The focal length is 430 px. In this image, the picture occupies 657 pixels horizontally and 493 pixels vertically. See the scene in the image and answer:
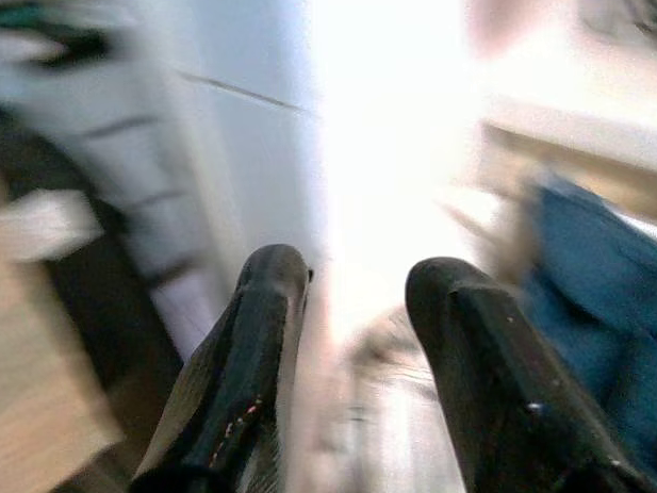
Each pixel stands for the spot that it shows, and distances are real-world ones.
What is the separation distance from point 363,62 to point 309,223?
0.10 metres

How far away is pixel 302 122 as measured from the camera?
0.797ft

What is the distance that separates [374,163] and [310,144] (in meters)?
0.06

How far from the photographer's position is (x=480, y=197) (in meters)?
0.35

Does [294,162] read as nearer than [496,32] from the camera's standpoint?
Yes

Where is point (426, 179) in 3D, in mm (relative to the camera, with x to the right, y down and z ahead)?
(82, -57, 359)

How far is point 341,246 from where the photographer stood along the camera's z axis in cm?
30.3

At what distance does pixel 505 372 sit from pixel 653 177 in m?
0.30

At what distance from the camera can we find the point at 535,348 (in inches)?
2.52

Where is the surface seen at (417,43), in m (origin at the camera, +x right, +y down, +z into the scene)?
(0.059, -0.135, 0.281)

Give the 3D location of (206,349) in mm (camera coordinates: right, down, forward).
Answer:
(-19, 16, 65)

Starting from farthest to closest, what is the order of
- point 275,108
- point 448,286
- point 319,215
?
point 319,215 > point 275,108 > point 448,286

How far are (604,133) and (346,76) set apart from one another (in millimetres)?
190

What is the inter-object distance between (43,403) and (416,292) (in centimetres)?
40.1

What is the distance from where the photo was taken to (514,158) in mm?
355

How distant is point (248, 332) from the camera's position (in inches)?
2.57

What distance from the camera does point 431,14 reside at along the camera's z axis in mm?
279

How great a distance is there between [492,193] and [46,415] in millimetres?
436

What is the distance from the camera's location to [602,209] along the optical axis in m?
0.26

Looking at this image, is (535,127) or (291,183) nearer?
(291,183)

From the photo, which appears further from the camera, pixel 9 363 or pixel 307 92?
pixel 9 363

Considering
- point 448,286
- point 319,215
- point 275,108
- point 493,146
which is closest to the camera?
point 448,286

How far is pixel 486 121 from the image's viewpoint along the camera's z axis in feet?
1.18
